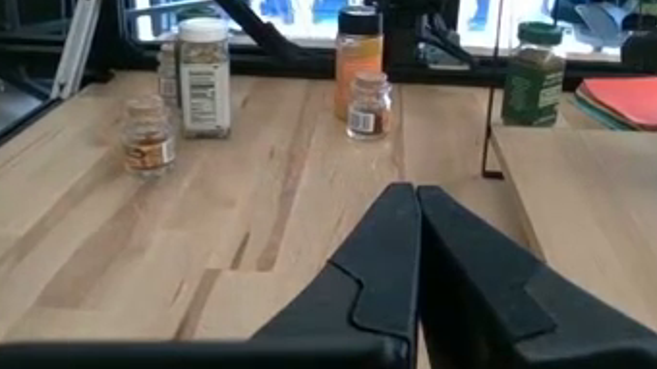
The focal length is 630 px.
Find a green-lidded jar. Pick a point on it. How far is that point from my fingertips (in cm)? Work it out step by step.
Where the fingertips would meet: at (419, 209), depth ~ 10.9 cm
Green-lidded jar: at (536, 64), depth ~ 60.1 cm
Forward = object depth - fingertip depth = 60.1 - 10.9 = 49.2 cm
Right of the fingertips ~ 16.0 cm
Down from the fingertips ~ -5.5 cm
Straight-line distance = sqrt(forward**2 + right**2 + down**2) = sqrt(49.2**2 + 16.0**2 + (-5.5)**2) = 52.0 cm
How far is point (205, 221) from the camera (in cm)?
45.4
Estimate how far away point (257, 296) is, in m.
0.376
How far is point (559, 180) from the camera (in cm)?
43.3
